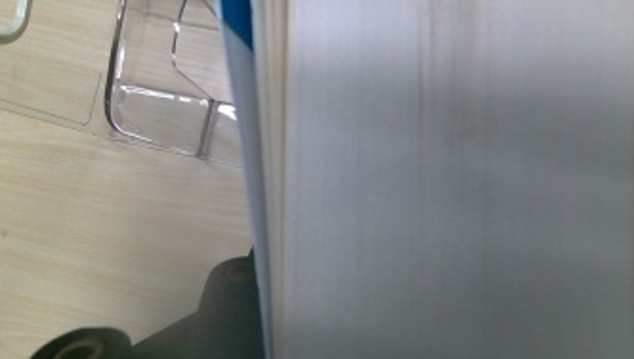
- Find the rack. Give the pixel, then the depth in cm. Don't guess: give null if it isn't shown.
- (172, 77), 32.6 cm
